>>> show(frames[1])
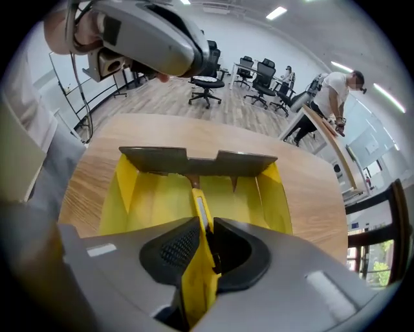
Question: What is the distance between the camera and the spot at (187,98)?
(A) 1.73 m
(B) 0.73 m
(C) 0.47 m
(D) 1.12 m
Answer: A

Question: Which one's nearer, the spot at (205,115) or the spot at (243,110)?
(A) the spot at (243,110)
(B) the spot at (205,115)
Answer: B

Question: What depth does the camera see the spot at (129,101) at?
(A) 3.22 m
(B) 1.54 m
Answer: B

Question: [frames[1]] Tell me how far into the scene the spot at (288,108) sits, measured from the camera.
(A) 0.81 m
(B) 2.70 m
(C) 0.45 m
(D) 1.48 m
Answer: B

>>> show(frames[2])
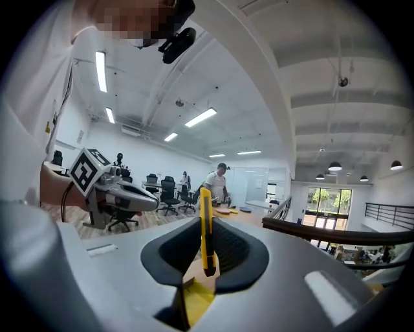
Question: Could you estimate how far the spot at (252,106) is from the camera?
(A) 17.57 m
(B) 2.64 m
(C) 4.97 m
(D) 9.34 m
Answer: B

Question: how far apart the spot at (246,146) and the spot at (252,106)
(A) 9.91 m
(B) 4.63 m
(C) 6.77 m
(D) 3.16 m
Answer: D

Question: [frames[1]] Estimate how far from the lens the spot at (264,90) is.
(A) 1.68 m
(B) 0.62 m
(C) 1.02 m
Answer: A

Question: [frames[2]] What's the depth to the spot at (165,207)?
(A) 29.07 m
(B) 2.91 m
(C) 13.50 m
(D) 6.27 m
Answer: B

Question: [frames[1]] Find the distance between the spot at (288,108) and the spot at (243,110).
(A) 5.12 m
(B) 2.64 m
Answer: B

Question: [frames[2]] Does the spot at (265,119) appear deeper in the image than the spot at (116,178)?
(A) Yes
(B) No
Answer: A

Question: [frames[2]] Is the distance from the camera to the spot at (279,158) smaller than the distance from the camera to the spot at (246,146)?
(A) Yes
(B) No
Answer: A

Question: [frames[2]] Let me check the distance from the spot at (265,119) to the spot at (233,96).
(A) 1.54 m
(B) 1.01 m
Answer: A

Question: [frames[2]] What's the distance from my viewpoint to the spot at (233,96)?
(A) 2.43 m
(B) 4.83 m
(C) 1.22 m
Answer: A

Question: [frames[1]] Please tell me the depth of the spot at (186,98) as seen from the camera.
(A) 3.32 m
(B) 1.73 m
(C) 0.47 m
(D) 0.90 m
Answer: B

